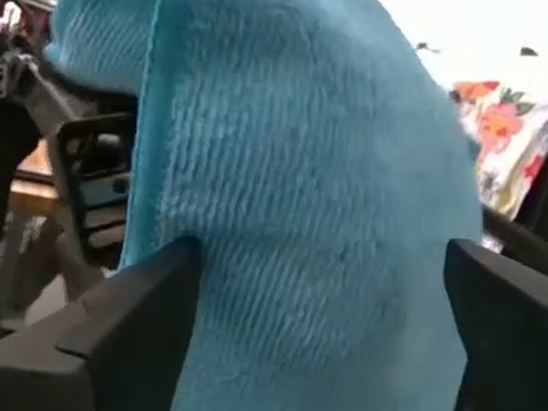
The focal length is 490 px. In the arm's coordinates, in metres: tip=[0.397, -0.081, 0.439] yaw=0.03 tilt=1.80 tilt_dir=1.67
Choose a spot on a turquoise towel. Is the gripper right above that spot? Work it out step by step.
Turquoise towel: pixel (302, 155)
Spot straight below the gripper: (308, 327)
Gap right in the picture ≈ -0.013 m
Gap up in the picture ≈ 0.007 m
Picture right, in the arm's axes = (cos(yaw), sin(yaw)) = (cos(0.03), sin(0.03)) = (1.000, 0.030)
Picture up, in the arm's axes = (-sin(yaw), cos(yaw)) = (-0.030, 1.000)
Move = gap right * picture right + gap up * picture up = -0.013 * (1.000, 0.030) + 0.007 * (-0.030, 1.000) = (-0.013, 0.007) m
Goal = tip + move = (0.397, -0.081) + (-0.013, 0.007) = (0.384, -0.074) m
Length of the move = sqrt((-0.013)^2 + 0.007^2) = 0.015 m
Lined up (within 0.02 m)? 0.015 < 0.02, so yes
